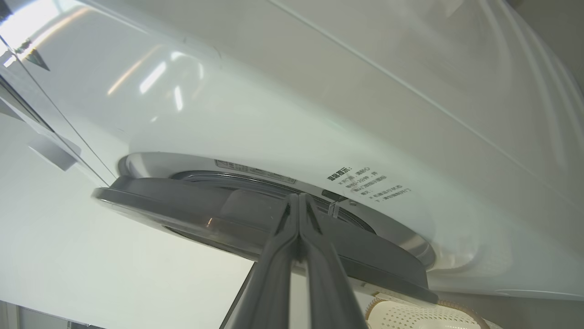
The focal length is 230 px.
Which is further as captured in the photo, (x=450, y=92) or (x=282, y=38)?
(x=450, y=92)

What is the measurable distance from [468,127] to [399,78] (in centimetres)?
6.8

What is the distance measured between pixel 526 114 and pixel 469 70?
0.283 feet

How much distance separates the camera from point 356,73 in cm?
13.2

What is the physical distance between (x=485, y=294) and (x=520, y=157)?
1.042 ft

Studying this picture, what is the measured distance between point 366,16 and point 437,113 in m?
0.084

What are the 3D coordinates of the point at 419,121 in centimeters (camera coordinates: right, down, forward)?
(8.1, -2.6, 14.0)

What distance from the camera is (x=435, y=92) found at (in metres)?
0.159

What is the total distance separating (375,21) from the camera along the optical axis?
15.7 centimetres

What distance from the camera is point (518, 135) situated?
189 millimetres

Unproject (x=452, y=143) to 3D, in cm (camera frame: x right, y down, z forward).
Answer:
(10.7, -1.3, 14.6)

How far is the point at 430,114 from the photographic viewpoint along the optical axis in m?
0.147

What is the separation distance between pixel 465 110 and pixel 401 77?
0.211 ft

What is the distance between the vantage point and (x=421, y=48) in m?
0.170

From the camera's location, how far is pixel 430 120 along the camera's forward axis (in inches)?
5.74

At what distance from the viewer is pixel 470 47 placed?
0.676 feet

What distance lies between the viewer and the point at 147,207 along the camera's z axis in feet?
0.546

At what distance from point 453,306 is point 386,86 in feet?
1.296

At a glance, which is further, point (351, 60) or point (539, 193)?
point (539, 193)

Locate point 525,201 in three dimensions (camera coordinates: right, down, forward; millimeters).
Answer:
(177, 28, 162)

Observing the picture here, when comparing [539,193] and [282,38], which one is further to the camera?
[539,193]
